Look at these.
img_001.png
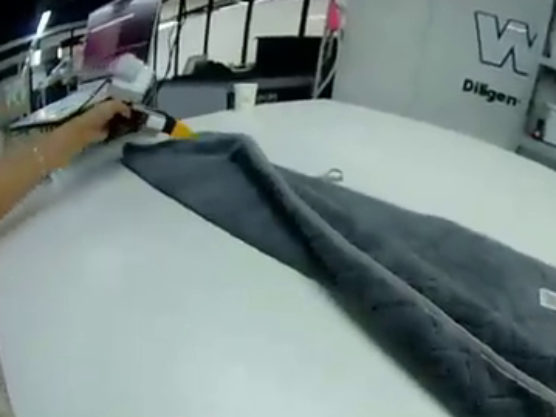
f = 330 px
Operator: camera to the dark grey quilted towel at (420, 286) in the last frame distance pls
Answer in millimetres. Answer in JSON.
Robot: {"result_mm": 226}
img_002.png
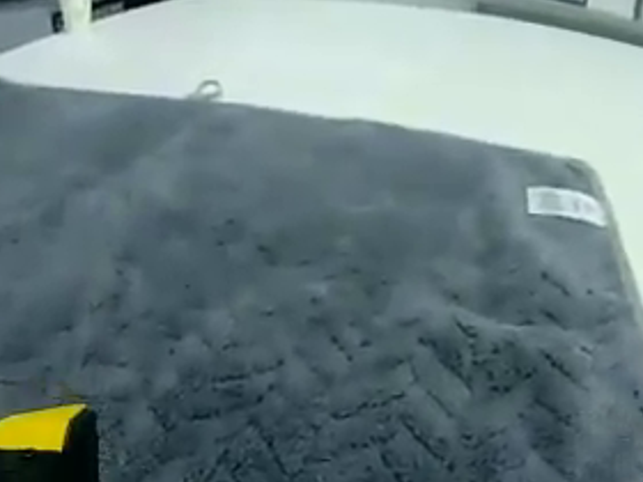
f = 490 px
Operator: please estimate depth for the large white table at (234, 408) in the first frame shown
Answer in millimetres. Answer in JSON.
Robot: {"result_mm": 162}
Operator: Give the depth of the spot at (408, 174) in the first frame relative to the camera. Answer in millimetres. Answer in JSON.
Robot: {"result_mm": 513}
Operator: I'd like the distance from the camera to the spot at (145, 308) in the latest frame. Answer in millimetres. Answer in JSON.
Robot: {"result_mm": 204}
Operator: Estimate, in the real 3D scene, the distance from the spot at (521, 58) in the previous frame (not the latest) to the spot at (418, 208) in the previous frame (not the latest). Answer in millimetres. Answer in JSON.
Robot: {"result_mm": 2501}
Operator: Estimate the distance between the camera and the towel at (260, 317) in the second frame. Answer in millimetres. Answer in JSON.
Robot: {"result_mm": 201}
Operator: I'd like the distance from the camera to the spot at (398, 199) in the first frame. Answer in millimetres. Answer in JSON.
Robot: {"result_mm": 420}
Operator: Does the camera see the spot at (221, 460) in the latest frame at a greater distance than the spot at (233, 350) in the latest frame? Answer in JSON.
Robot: {"result": false}
